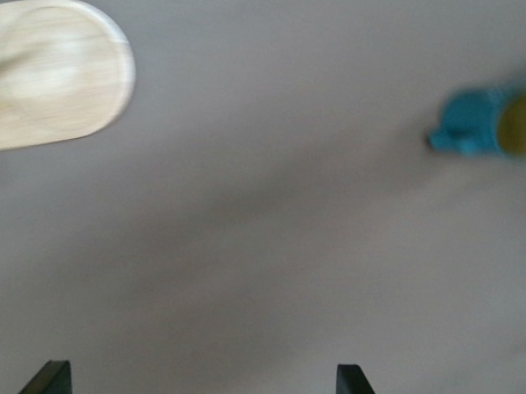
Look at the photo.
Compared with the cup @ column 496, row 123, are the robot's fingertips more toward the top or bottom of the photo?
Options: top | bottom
bottom

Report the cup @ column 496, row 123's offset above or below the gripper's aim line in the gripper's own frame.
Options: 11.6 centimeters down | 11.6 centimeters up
11.6 centimeters up

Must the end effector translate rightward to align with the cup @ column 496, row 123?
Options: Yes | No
Yes

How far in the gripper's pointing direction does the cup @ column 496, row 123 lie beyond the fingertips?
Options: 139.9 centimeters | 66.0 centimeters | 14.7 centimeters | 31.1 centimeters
31.1 centimeters

